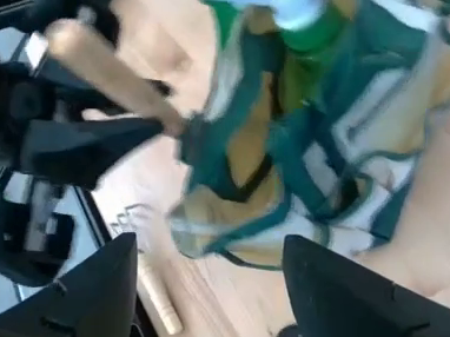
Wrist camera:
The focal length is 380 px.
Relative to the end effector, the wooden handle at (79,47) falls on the left.
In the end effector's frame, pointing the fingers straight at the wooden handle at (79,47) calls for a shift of 1.9 in to the left and 2.1 in up.
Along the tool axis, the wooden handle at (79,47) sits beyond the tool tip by 2.4 in.
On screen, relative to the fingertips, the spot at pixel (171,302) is lower.
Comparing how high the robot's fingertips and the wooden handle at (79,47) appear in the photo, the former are lower.
